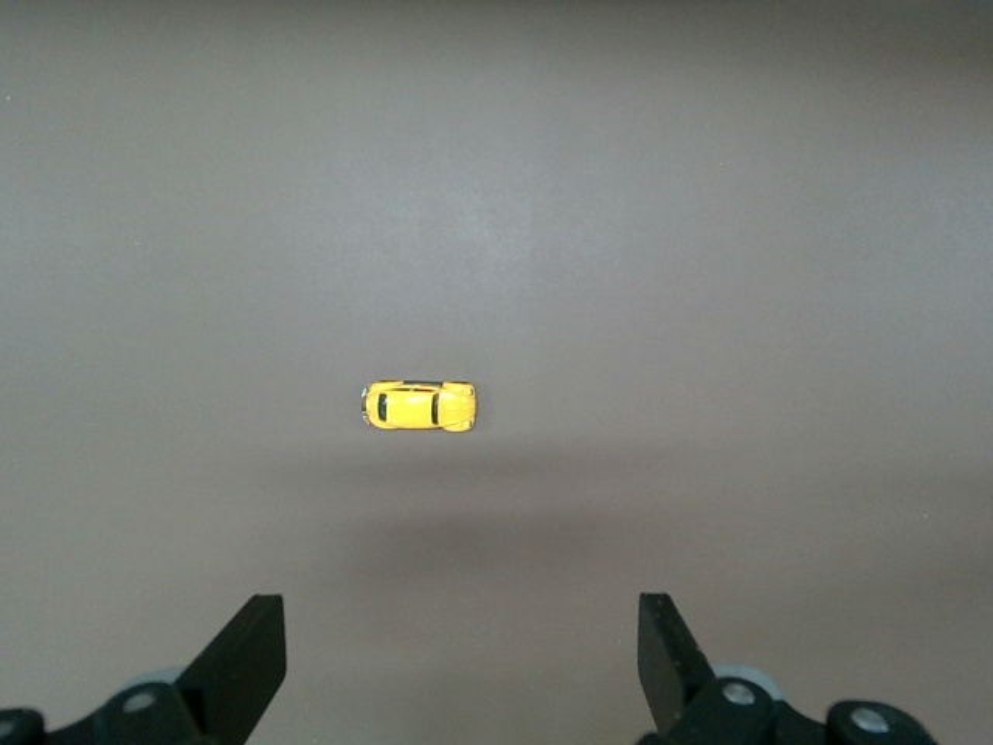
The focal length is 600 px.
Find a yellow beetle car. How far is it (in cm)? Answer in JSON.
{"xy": [394, 404], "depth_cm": 56.7}
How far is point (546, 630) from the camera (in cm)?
62.6
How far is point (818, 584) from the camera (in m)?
0.633
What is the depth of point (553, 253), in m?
0.593
